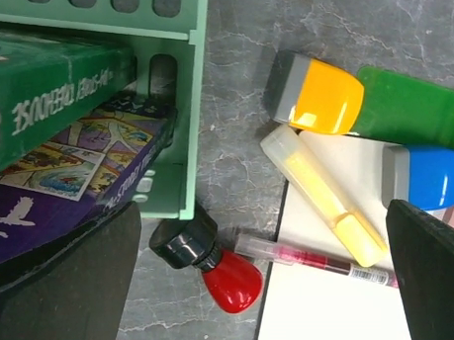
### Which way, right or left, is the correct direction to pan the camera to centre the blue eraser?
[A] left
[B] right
[B] right

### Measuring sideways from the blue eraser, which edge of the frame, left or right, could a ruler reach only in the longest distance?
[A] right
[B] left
[B] left

